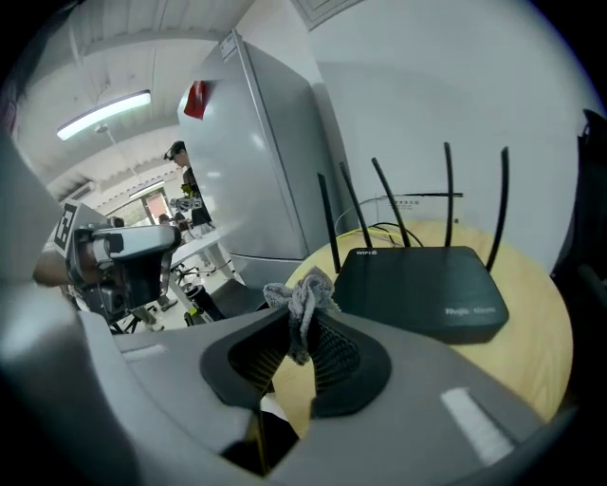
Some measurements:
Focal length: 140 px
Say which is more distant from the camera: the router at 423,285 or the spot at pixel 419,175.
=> spot at pixel 419,175
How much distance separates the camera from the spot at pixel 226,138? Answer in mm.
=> 373
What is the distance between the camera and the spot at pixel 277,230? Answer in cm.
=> 45.5
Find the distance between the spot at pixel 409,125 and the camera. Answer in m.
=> 0.309
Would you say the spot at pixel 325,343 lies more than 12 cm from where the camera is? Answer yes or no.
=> no
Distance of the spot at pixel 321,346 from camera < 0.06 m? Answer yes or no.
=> no
